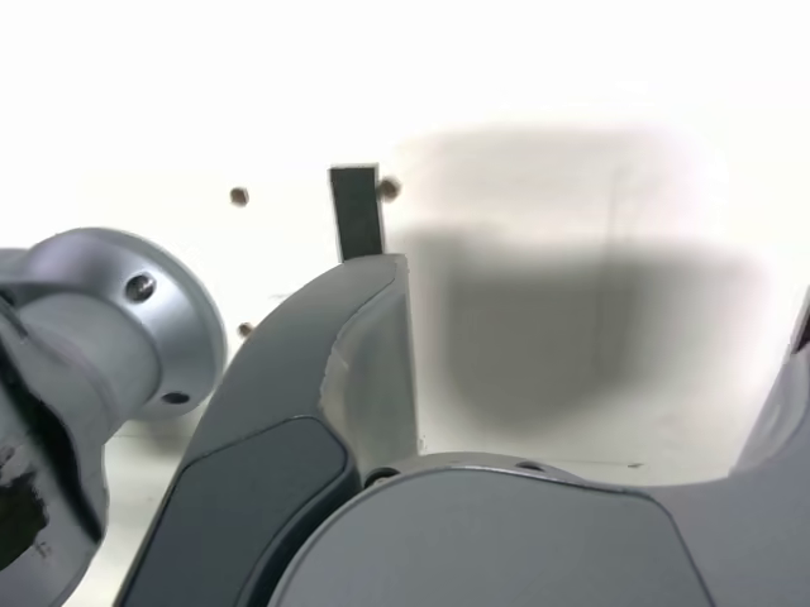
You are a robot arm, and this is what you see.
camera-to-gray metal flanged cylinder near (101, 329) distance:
0.205 meters
